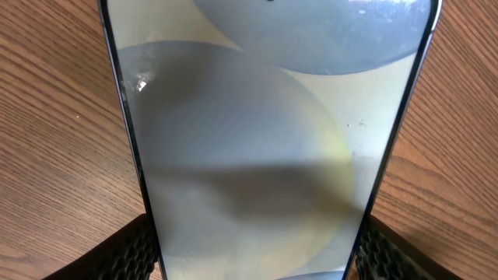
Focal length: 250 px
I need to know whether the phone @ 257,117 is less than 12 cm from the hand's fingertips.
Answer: Yep.
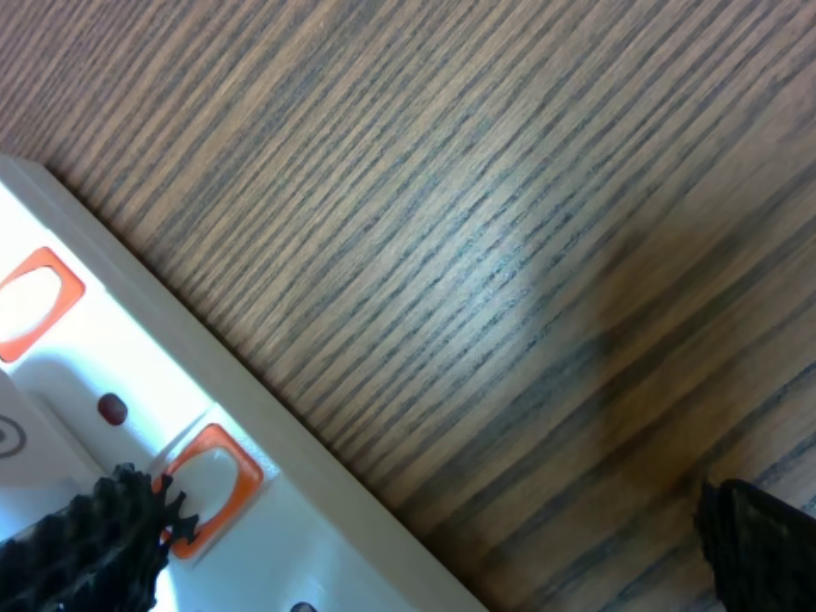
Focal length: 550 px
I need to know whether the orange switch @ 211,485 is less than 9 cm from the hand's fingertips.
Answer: Yep.
